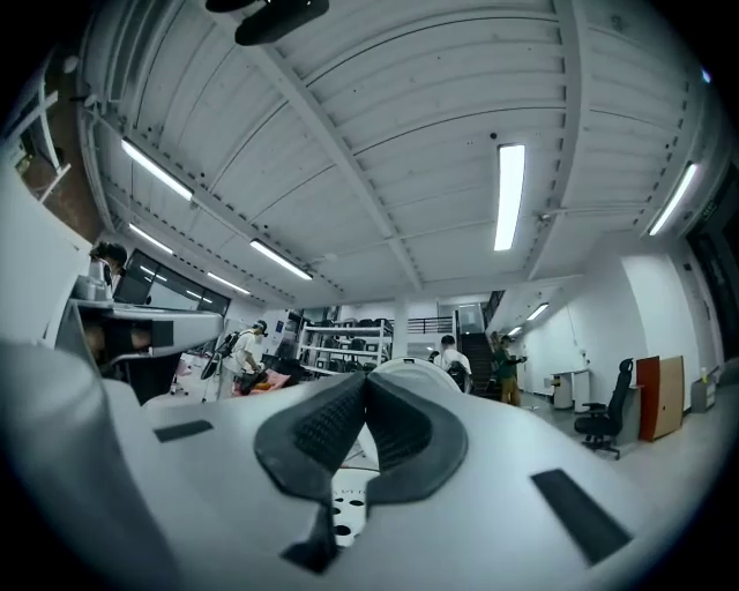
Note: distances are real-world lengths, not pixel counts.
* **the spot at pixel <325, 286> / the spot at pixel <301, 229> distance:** 1.58 m
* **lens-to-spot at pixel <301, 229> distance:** 2.35 m
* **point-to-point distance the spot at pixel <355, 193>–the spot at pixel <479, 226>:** 1.59 m
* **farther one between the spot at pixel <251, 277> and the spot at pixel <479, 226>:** the spot at pixel <251, 277>
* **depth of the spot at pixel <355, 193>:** 1.77 m
